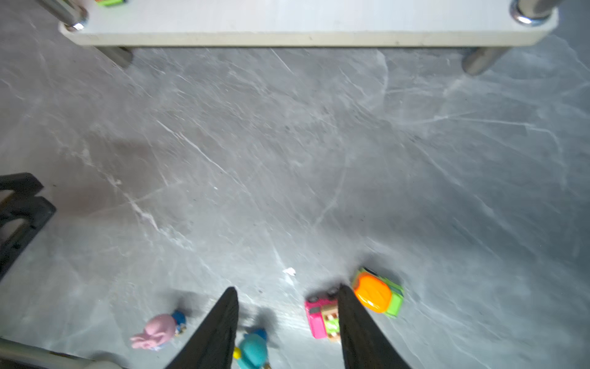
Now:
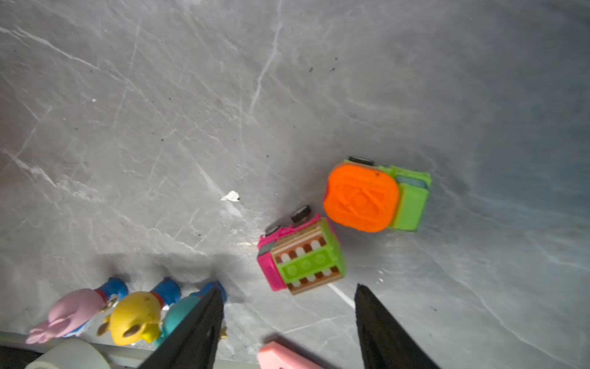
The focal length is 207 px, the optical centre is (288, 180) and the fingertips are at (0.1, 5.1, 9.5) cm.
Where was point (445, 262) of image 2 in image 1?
[407, 340]
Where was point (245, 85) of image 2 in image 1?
[315, 212]
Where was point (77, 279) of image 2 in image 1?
[141, 305]
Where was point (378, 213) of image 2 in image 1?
[380, 303]
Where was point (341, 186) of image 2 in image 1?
[365, 284]
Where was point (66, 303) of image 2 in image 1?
[161, 322]
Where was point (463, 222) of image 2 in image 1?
[417, 318]
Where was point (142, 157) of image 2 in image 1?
[236, 230]
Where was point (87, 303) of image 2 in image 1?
[171, 325]
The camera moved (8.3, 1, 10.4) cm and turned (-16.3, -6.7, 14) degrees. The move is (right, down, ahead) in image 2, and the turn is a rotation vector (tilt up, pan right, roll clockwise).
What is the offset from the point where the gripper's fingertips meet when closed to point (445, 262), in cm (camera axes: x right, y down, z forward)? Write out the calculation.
Match in image 1: (407, 340)
Lens distortion: small, but non-square pixels can throw off triangulation
Depth by eye ~ 11.5 cm
Right of the camera ~ 8.7 cm
Down from the camera ~ 4.3 cm
From the fingertips = (right, down, depth) - fingertips = (8.7, 4.3, 11.5) - (0.1, 5.1, 9.5) = (8.6, -0.8, 2.0) cm
If I closed now, would that point be between the fingertips? no
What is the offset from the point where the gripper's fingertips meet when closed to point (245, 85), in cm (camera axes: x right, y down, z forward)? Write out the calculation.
Match in image 1: (315, 212)
Lens distortion: small
With the camera's turn undone = (315, 212) rotated by (16.3, 6.7, -14) degrees = (340, 143)
Disparity in x = 340 - 245 = 95 px
Pixels from centre = 340 - 288 = 52 px
Depth = (focal length * move right - pixels from centre * move ahead) / disparity = (207 * 8.3 - 52 * 10.4) / 95 = (1718.1 - 540.8) / 95 = 1177.3 / 95 = 12.4 cm
Right of the camera ~ -2.6 cm
Down from the camera ~ -5.3 cm
From the fingertips = (right, down, depth) - fingertips = (-2.6, -5.3, 12.4) - (0.1, 5.1, 9.5) = (-2.7, -10.4, 2.9) cm
If I closed now, would that point be between the fingertips? no
